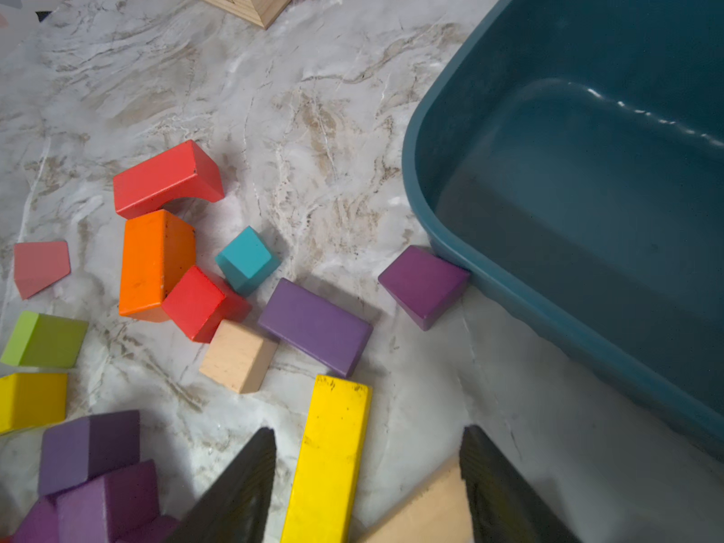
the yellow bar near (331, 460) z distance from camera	15.1 cm
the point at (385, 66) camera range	23.0 cm
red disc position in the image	not in frame
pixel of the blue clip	not in frame
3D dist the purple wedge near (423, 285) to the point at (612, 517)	12.6 cm
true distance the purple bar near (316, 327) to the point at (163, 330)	11.0 cm
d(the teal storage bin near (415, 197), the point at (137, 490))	20.0 cm
